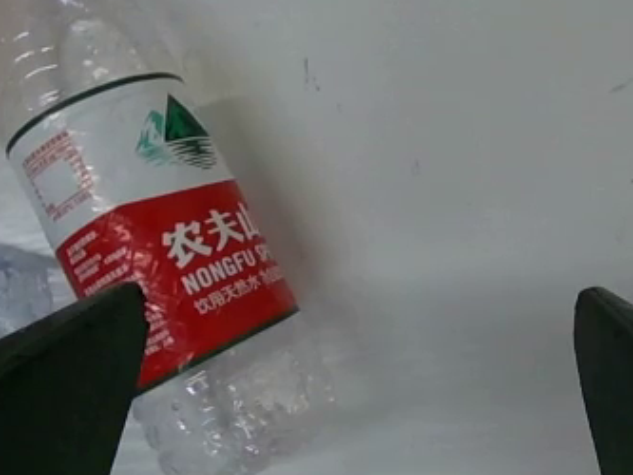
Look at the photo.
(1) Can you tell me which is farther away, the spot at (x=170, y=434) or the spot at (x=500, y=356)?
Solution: the spot at (x=500, y=356)
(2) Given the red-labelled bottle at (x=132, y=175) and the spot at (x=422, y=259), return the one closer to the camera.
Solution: The closer one is the red-labelled bottle at (x=132, y=175).
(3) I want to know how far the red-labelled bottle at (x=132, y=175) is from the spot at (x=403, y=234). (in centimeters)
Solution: 10.5 cm or so.
